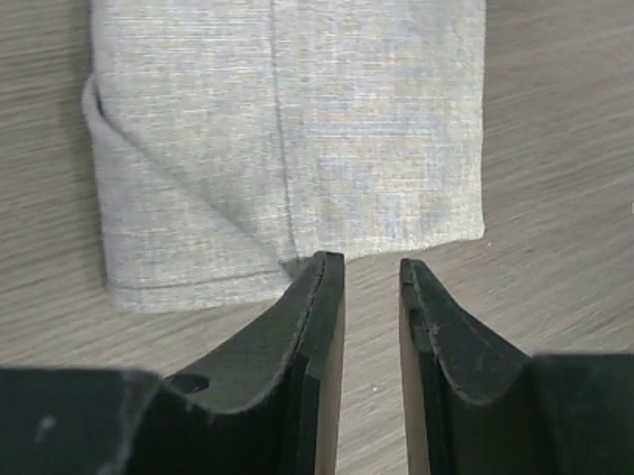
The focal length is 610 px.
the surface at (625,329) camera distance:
14 in
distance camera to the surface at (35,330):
9 in
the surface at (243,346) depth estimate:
4 in
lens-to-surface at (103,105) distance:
9 in
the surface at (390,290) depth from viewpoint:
12 in
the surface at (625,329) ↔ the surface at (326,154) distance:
9 in
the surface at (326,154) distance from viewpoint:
10 in
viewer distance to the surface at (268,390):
3 in
